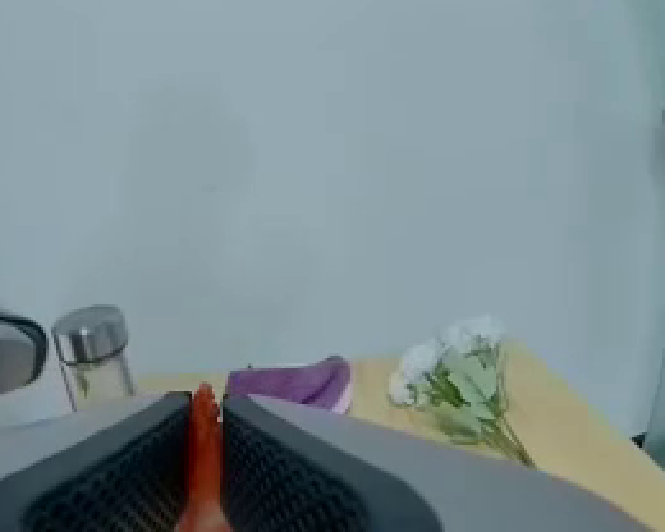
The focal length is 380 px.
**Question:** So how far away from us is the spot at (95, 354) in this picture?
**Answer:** ~272 mm

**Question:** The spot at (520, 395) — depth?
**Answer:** ~471 mm

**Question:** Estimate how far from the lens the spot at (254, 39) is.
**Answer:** ~726 mm

